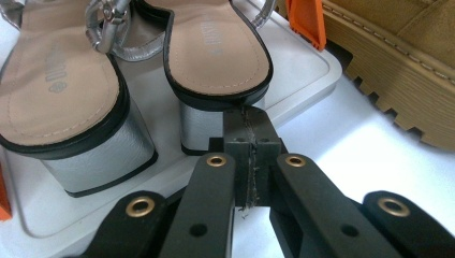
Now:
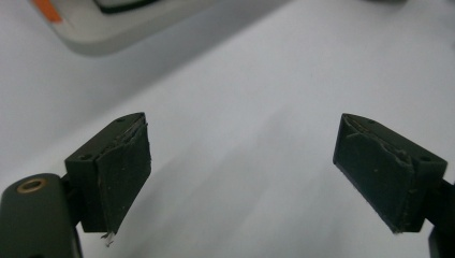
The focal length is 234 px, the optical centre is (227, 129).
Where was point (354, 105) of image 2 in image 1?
out of view
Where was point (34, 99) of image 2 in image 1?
out of view
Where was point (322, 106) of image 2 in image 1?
out of view
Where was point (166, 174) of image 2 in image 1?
out of view
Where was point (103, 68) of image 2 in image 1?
out of view
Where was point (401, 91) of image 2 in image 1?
out of view
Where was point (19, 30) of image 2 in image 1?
out of view
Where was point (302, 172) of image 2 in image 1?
out of view
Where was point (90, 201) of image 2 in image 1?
on the gripper
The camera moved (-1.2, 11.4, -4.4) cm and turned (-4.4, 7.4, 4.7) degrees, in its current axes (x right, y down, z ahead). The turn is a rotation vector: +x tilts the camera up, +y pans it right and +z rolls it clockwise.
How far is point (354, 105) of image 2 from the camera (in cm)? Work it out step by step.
Same point in image 1: out of view, so can't triangulate
Estimated depth ~ 16.2 cm
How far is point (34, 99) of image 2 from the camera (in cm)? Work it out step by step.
Same point in image 1: out of view, so can't triangulate
Estimated depth ~ 13.4 cm
